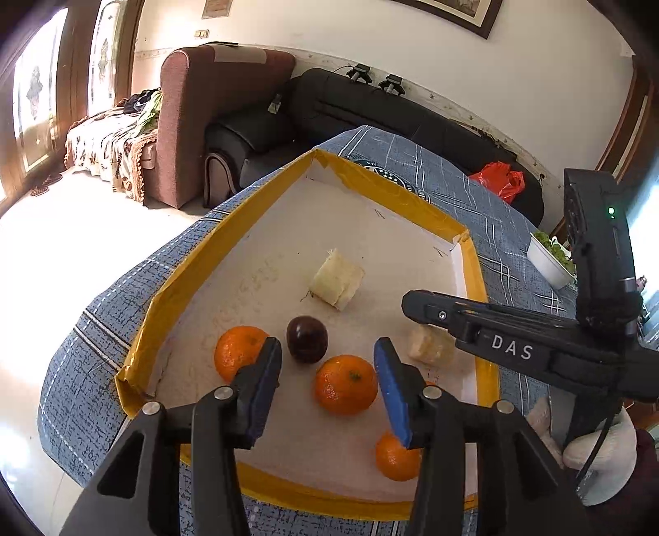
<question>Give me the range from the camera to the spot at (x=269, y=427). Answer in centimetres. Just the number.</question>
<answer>12.5</answer>
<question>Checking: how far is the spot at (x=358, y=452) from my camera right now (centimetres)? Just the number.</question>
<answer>12.9</answer>
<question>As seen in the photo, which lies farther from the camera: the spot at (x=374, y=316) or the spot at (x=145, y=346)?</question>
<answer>spot at (x=374, y=316)</answer>
